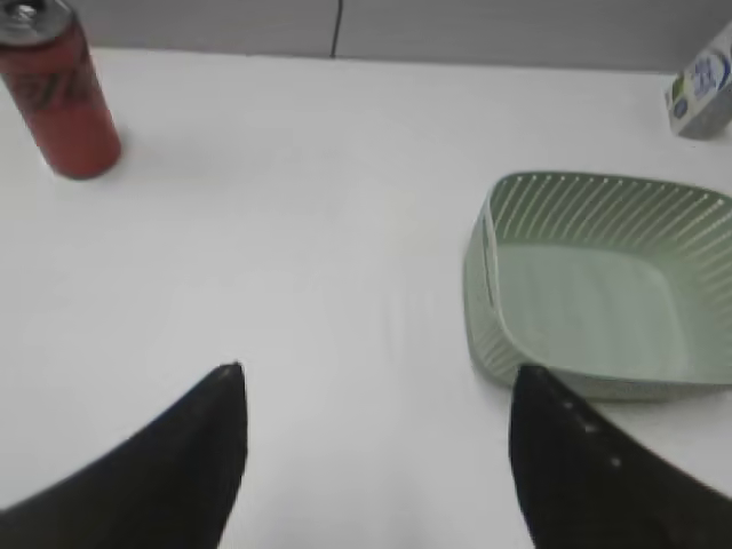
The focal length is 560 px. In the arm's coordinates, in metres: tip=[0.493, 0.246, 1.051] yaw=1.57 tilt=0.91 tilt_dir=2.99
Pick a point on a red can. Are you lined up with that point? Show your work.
Red can: pixel (61, 96)
Going straight down, the gripper lands at: (281, 526)
Gap right in the image ~ -0.188 m
Gap up in the image ~ 0.272 m
Image right, in the arm's axes = (cos(yaw), sin(yaw)) = (cos(1.57), sin(1.57)) = (0.001, 1.000)
Image up, in the arm's axes = (-sin(yaw), cos(yaw)) = (-1.000, 0.001)
Move = gap right * image right + gap up * image up = -0.188 * (0.001, 1.000) + 0.272 * (-1.000, 0.001) = (-0.272, -0.188) m
New position = tip + move = (0.493, 0.246) + (-0.272, -0.188) = (0.221, 0.058) m
Distance to move = sqrt((-0.272)**2 + (-0.188)**2) = 0.331 m
Lined up (within 0.02 m)? 0.331 >= 0.02, so no
